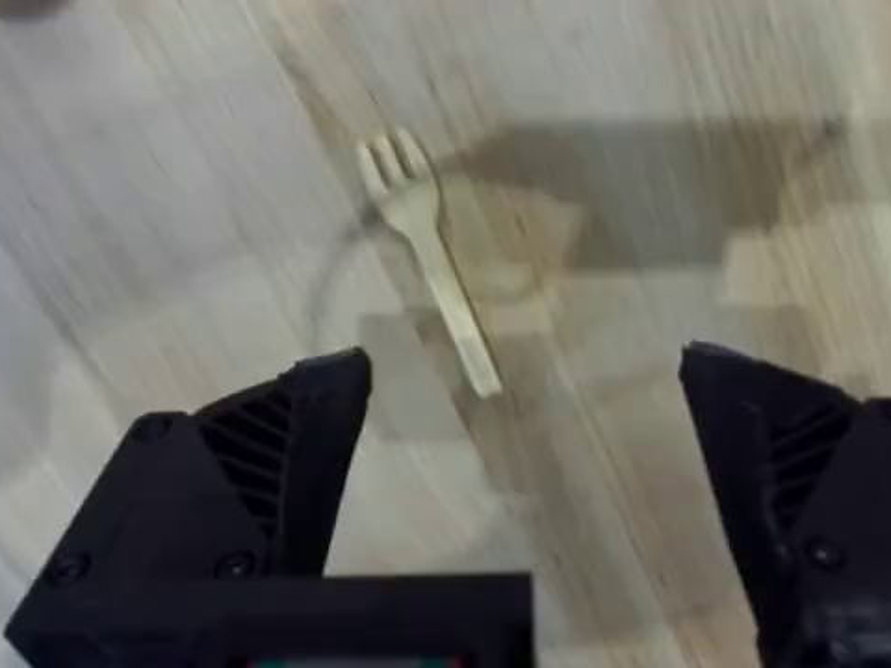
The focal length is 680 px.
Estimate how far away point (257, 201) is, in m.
0.265
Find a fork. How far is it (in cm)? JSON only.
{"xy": [392, 158], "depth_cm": 25.7}
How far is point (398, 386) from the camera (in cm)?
29.1
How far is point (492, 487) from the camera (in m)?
0.306
